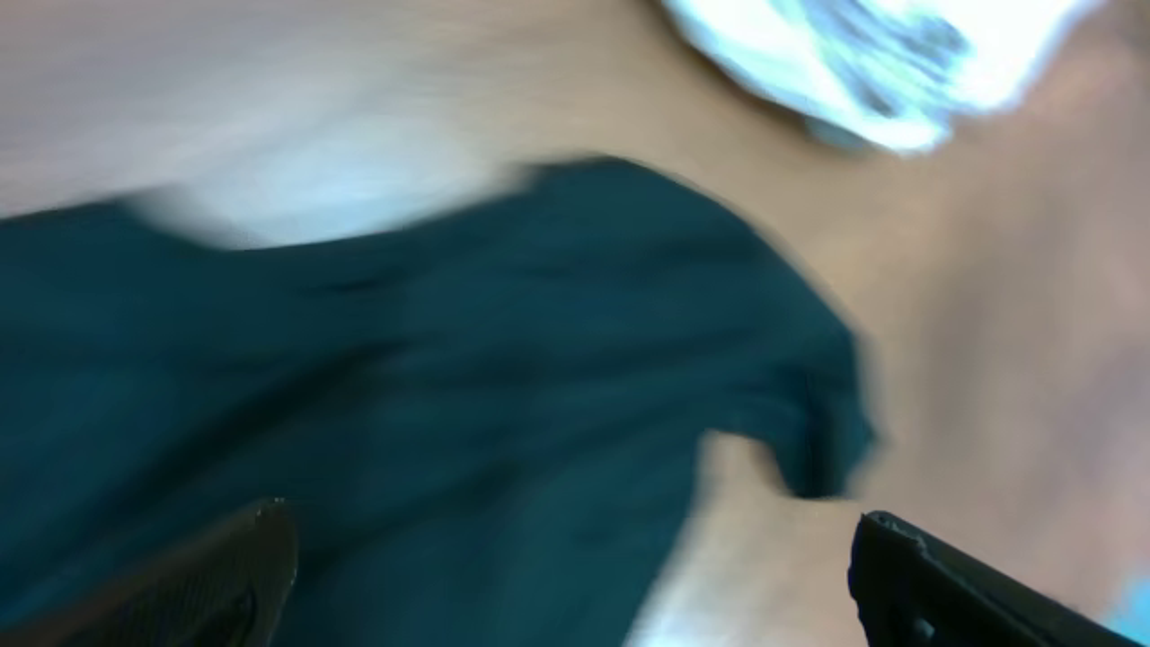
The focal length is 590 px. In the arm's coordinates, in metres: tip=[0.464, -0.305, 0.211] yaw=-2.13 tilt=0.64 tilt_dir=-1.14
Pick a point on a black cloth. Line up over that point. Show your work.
Black cloth: pixel (457, 378)
Where the gripper would land: (415, 418)
Offset right in the picture ≈ 0.021 m
Offset up in the picture ≈ 0.020 m
Picture right, in the arm's axes = (cos(yaw), sin(yaw)) = (cos(-2.13), sin(-2.13)) = (-0.531, -0.848)
Picture up, in the arm's axes = (-sin(yaw), cos(yaw)) = (0.848, -0.531)
Move = offset right · picture right + offset up · picture up = 0.021 · (-0.531, -0.848) + 0.020 · (0.848, -0.531) = (0.006, -0.028) m
Target = tip + move = (0.464, -0.305) + (0.006, -0.028) = (0.470, -0.333) m
Length of the move = √(0.006² + (-0.028)²) = 0.029 m
Lined up before moving (within 0.02 m)? 0.029 ≥ 0.02, so no
